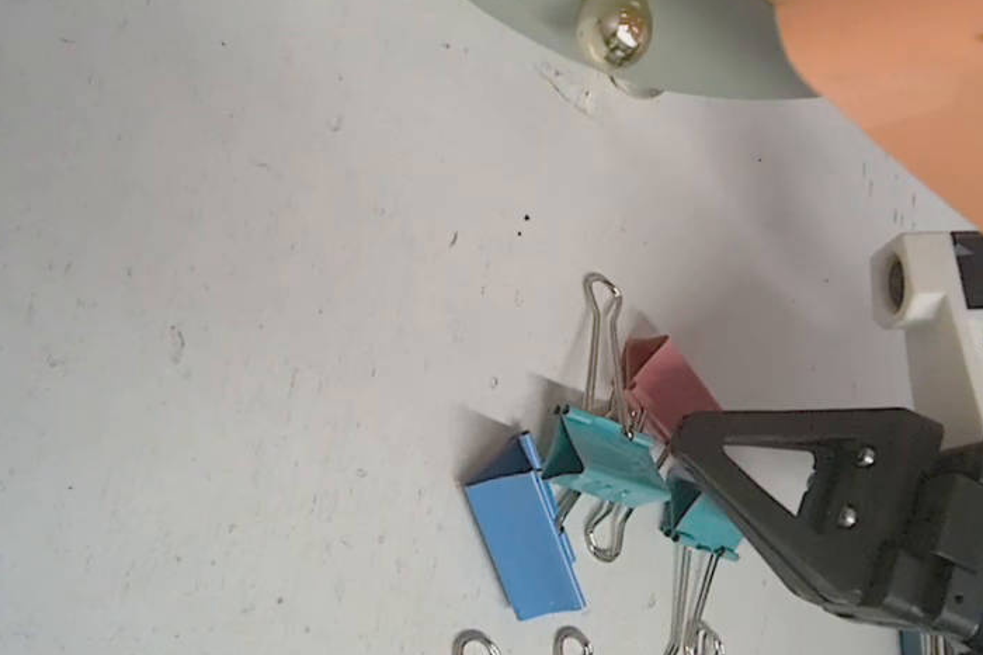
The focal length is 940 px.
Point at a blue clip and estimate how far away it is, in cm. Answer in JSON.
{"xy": [509, 499], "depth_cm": 31.5}
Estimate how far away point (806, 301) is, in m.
0.516
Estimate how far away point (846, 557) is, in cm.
32.7
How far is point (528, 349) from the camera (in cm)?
34.1
